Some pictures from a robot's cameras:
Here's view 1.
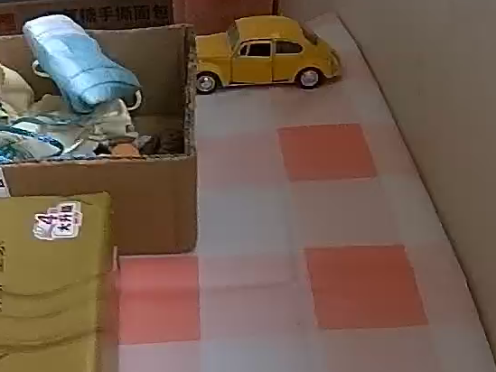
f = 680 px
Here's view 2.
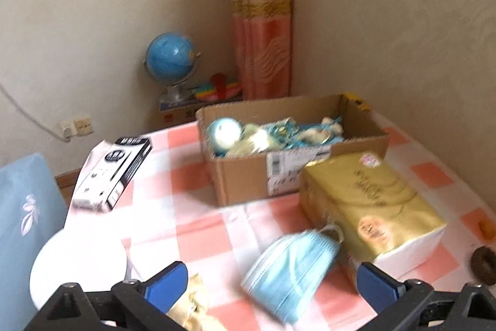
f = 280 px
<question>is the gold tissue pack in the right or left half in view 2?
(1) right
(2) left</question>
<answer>(1)</answer>
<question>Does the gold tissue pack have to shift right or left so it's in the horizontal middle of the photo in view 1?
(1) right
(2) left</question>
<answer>(1)</answer>
